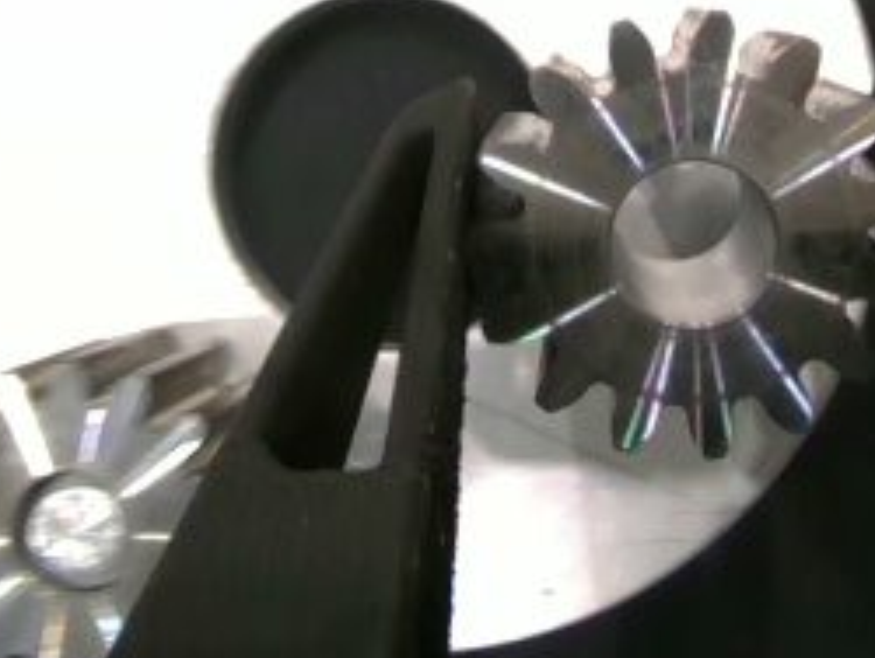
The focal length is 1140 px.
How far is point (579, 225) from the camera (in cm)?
10.3
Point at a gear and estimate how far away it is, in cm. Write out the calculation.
Location: (712, 292)
Opposite edges: (679, 408), (712, 14)
Apparent span = √((712 - 679)² + (408 - 14)²) = 395 px
Real span ≈ 3.7 cm
Depth = focal length × real span / apparent span = 1140 × 3.7 / 395 = 10.7 cm
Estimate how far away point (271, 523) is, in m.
0.072
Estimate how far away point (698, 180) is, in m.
0.102
